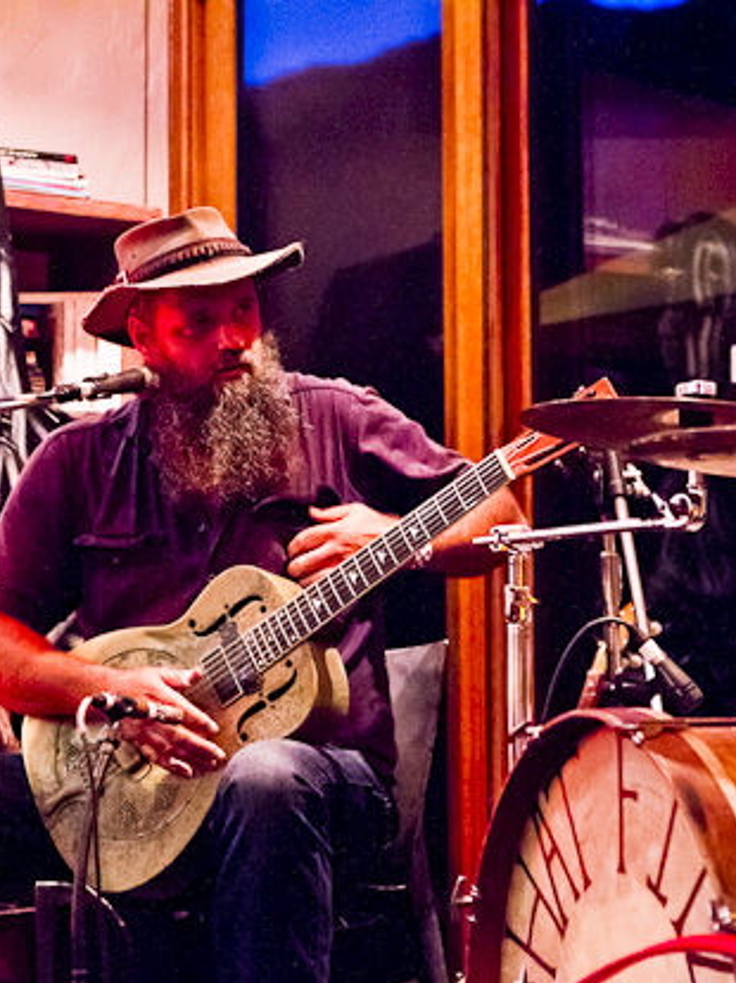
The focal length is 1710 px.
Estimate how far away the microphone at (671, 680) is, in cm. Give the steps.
Edges: (639, 646), (698, 709)
Real size parallel to the image plane ≈ 13.8 cm
Size in pixels = √((698 - 639)² + (709 - 646)²) = 86 px
Depth = focal length · real size / size in pixels = 1710 · 13.8 / 86 = 274.4 cm
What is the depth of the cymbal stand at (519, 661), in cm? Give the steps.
Edges: (502, 525), (521, 756)
Real size parallel to the image plane ≈ 36.2 cm
Size in pixels = √((521 - 502)² + (756 - 525)²) = 232 px
Depth = focal length · real size / size in pixels = 1710 · 36.2 / 232 = 266.8 cm
